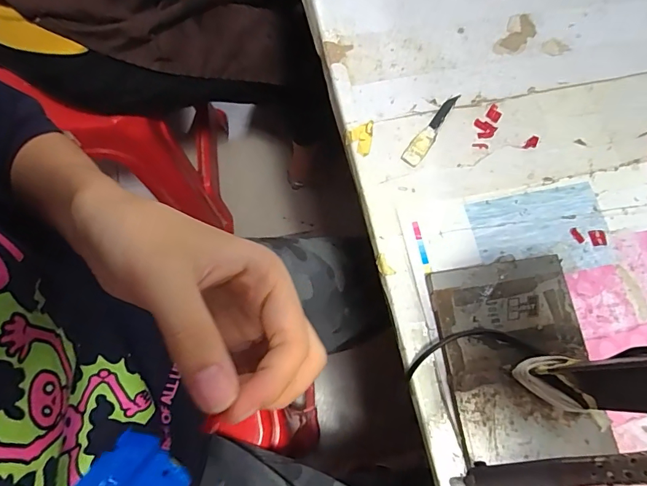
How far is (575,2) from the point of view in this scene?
0.392 metres

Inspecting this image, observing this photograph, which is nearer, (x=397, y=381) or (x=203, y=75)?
(x=203, y=75)

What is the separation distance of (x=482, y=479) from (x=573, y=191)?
24.1cm

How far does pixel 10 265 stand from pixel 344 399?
0.834 meters

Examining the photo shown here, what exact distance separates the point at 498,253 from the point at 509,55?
18.9cm

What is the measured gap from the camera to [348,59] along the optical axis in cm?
37.6

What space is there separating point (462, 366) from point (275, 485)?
0.298m

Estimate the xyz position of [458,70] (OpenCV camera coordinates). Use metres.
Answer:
(0.119, -0.151, 0.370)

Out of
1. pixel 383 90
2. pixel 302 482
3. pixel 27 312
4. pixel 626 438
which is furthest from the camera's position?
pixel 302 482

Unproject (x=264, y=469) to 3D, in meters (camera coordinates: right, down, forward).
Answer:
(-0.065, 0.253, 0.483)

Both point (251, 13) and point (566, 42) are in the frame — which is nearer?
point (566, 42)

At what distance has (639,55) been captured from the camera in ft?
1.239

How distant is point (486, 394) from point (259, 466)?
310mm

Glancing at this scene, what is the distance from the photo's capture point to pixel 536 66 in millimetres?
373

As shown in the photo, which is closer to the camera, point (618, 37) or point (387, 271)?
point (387, 271)

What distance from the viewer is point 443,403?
290mm

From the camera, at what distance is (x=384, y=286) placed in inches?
12.58

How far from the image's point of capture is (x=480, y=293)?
302 mm

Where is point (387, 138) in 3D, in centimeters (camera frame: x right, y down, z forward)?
(5.3, -8.6, 35.1)

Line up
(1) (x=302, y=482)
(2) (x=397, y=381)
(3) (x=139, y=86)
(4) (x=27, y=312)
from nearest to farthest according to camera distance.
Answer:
(4) (x=27, y=312) → (1) (x=302, y=482) → (3) (x=139, y=86) → (2) (x=397, y=381)

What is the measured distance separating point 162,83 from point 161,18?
0.095 metres

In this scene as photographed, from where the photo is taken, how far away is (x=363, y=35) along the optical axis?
38.3 cm

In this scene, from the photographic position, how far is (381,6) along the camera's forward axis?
0.395m
